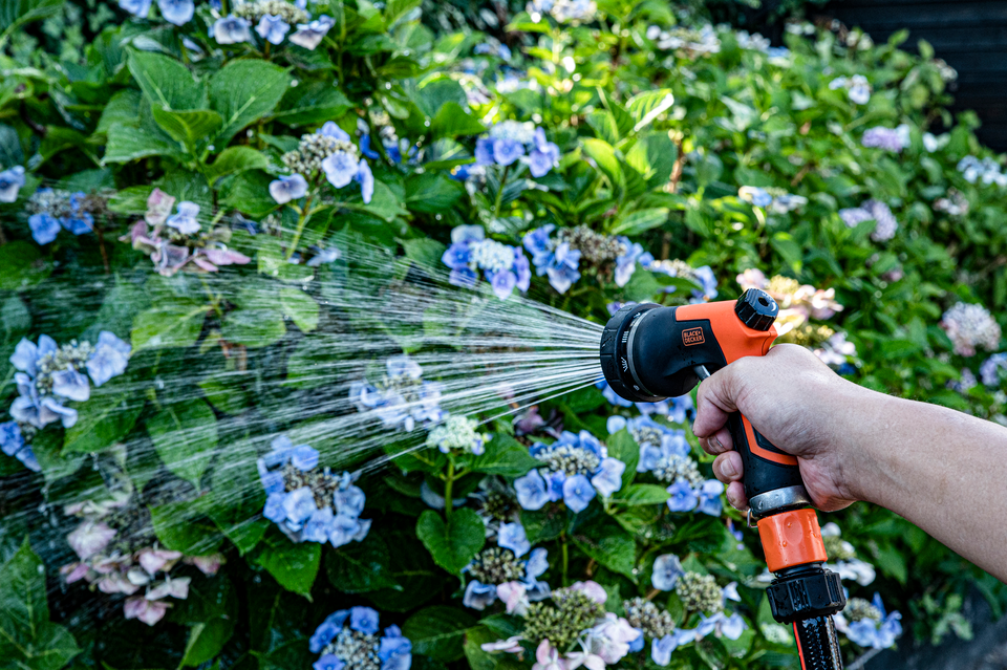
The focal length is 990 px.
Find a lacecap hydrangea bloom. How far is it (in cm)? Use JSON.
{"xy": [127, 560], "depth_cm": 74.5}
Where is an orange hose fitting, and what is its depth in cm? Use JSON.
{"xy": [791, 539], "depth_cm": 60.6}
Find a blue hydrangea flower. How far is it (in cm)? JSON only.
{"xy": [307, 495], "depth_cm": 71.3}
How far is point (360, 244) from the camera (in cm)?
78.1
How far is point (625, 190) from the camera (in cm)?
89.3
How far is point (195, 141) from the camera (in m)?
0.766
